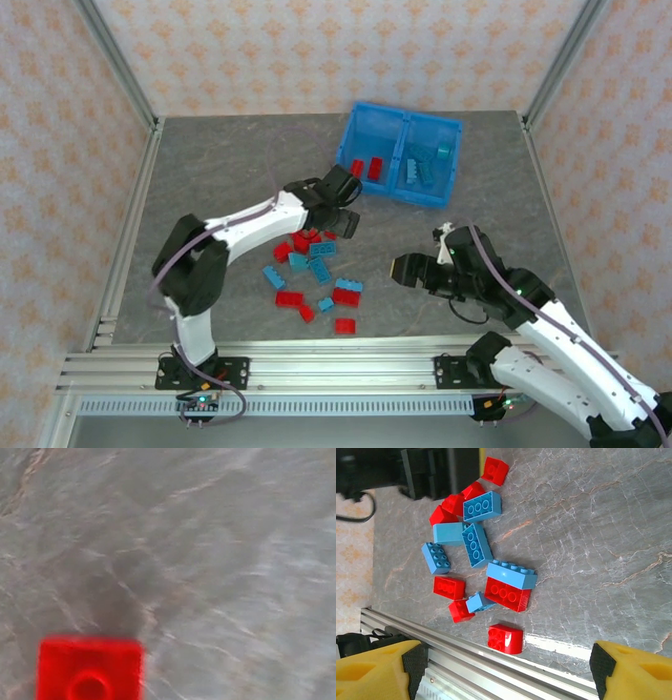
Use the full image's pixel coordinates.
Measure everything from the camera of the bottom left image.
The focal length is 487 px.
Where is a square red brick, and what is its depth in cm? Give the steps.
Location: (90, 694)
Endpoints: (36, 691), (141, 697)
Apparent span = √((141 − 36)² + (697 − 691)²) = 105 px
Physical span ≈ 3.2 cm
Distance from the camera = focal length × physical span ÷ apparent span = 487 × 3.2 ÷ 105 = 14.8 cm
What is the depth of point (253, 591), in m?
0.167
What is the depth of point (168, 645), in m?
0.168
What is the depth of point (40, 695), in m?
0.147
